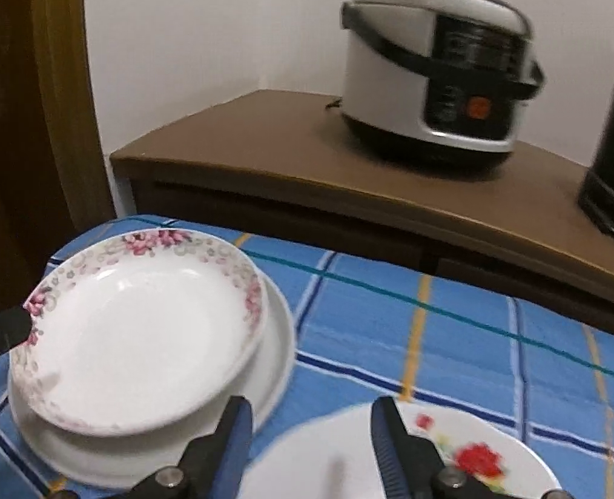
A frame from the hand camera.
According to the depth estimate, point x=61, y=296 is 22.8 centimetres from the camera.
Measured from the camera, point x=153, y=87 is 42.5 centimetres away.
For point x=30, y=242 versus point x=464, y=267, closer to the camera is point x=464, y=267.
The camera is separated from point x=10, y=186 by 37.3 centimetres.
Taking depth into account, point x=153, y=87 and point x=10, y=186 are 23.1 centimetres apart.
